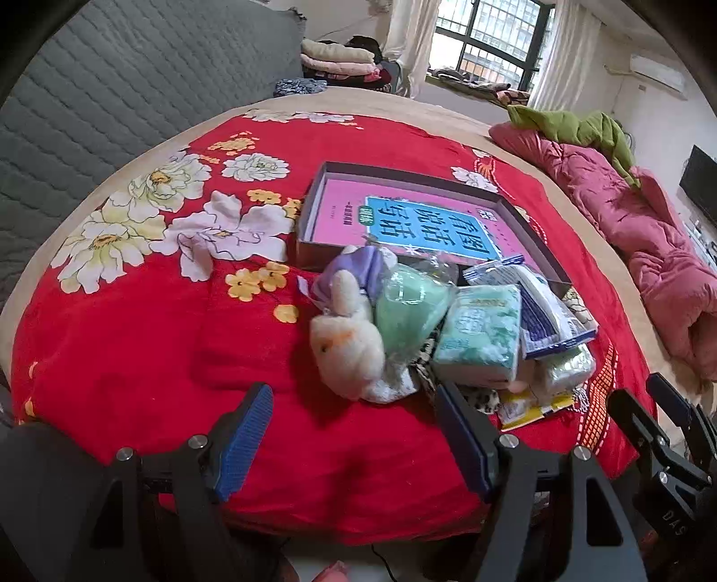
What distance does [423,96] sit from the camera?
80.11 inches

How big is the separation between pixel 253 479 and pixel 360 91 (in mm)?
1756

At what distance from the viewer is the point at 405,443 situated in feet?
0.529

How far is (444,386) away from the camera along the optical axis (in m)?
0.108

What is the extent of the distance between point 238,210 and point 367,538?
1.120ft

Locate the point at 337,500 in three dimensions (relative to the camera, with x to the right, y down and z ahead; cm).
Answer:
(-1.1, 11.2, 13.7)

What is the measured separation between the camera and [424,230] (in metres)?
0.311

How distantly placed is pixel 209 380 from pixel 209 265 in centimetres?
10.0

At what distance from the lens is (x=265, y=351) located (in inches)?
7.18

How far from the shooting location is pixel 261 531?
0.418 ft

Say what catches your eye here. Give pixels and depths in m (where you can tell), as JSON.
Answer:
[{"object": "box", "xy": [314, 215]}, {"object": "plush rabbit", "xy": [347, 345], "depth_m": 0.144}]

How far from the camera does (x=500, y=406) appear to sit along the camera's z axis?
18.3 cm

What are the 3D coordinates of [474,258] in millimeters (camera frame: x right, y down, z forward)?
(137, -64, 292)

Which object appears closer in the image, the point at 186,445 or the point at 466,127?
the point at 186,445

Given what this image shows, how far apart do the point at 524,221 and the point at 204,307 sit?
0.421 metres

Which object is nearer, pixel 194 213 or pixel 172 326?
pixel 172 326

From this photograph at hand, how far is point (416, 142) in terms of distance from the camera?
1.782 ft

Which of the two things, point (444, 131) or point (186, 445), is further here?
point (444, 131)
